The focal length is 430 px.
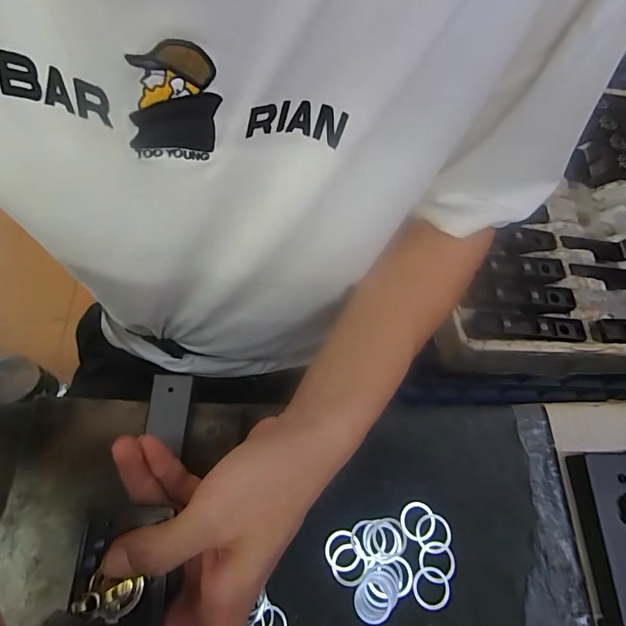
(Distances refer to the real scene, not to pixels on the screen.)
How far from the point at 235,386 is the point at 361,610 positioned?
30.1 centimetres

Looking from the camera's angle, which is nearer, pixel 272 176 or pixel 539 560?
pixel 272 176

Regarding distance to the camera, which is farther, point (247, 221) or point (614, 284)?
point (614, 284)

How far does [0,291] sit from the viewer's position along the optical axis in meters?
0.999

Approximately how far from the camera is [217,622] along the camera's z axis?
0.668 feet

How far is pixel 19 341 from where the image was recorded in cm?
100.1

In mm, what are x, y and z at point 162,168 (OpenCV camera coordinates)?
(-78, -75, 221)

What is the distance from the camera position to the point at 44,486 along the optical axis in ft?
0.945

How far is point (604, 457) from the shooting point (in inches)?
12.44

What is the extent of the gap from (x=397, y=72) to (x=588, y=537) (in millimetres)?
338

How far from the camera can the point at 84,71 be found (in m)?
0.177

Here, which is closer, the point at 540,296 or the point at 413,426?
the point at 413,426

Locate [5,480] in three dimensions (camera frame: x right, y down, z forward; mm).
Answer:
(-205, 112, 285)

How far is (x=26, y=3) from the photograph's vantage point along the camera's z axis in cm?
16.1

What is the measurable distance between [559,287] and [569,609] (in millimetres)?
409

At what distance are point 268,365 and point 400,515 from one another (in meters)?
0.225

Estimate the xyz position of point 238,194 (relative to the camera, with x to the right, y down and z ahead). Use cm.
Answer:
(-4.3, -6.9, 24.7)

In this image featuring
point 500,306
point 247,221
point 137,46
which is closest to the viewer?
point 137,46

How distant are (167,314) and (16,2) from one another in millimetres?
239

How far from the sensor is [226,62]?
0.181 m

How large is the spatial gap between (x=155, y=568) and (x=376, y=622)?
0.166 m

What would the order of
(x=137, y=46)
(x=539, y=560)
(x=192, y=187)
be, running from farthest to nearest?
(x=539, y=560)
(x=192, y=187)
(x=137, y=46)

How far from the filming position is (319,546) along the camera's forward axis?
303 millimetres
